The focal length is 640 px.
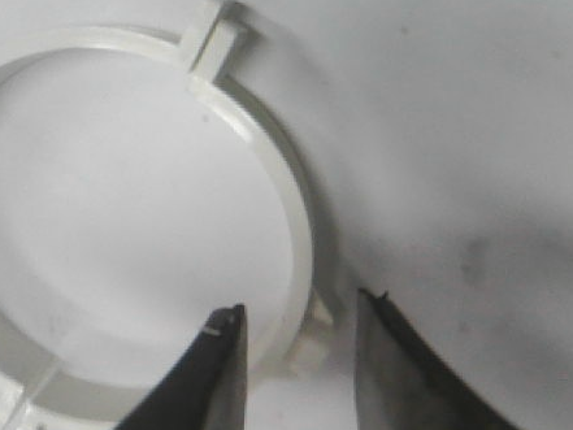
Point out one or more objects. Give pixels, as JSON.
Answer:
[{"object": "band", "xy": [286, 182]}]

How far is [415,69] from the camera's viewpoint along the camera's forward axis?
0.18 metres

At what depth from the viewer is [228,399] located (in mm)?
93

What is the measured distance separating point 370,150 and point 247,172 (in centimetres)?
3.8

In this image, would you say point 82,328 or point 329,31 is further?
point 82,328

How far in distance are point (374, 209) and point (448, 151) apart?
28mm

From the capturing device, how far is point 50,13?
18.7 centimetres

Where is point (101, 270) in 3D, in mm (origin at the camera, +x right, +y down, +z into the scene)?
(-60, 18, 210)

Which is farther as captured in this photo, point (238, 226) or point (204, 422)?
point (238, 226)

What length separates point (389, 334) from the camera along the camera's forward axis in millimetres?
99

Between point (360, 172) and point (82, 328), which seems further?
point (82, 328)

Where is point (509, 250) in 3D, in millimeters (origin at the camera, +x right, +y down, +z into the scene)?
(69, 11, 199)

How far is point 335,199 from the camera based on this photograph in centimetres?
19.8

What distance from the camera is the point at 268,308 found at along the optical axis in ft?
0.69

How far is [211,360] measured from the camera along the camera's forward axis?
9.3 centimetres

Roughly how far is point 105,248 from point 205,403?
134 mm

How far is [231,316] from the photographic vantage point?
11.0 centimetres

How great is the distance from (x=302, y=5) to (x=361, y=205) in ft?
0.20
